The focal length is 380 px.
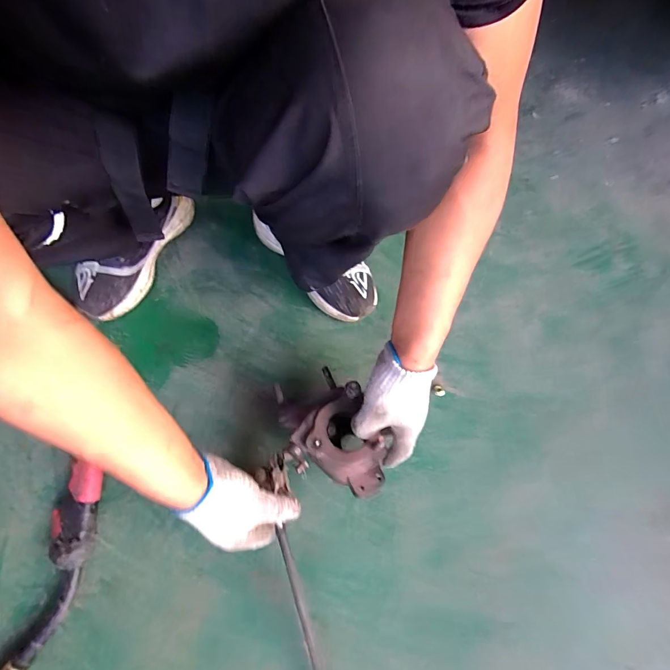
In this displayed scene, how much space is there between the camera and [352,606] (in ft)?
1.622

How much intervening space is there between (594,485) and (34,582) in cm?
77.0

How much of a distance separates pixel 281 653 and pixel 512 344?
0.556m

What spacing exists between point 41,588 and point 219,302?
17.85 inches

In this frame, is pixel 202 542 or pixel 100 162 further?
pixel 202 542

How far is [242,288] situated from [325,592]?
47.2 centimetres

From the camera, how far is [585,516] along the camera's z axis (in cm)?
52.0

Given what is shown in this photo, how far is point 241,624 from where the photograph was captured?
0.488m

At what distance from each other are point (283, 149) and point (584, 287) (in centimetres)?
64.6

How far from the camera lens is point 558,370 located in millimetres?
612

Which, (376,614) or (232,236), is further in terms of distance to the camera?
(232,236)

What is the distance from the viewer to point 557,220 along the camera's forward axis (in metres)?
0.745

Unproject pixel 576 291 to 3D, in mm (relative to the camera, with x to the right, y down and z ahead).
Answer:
(423, -76, 660)

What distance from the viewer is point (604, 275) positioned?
68.5cm

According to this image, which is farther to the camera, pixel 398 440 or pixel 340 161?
pixel 398 440

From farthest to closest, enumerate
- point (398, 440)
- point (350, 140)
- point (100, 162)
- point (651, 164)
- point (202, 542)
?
point (651, 164)
point (202, 542)
point (398, 440)
point (100, 162)
point (350, 140)

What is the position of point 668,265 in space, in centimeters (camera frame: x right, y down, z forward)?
(61.6, -12.8, 69.8)

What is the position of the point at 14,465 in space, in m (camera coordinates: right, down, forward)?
(-0.455, 0.185, 0.535)

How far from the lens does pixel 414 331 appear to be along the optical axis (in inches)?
16.27

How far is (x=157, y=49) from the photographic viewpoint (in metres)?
0.222

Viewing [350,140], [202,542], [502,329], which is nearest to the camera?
[350,140]

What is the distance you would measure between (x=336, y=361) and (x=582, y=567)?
1.437 ft

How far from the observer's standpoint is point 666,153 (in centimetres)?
78.6
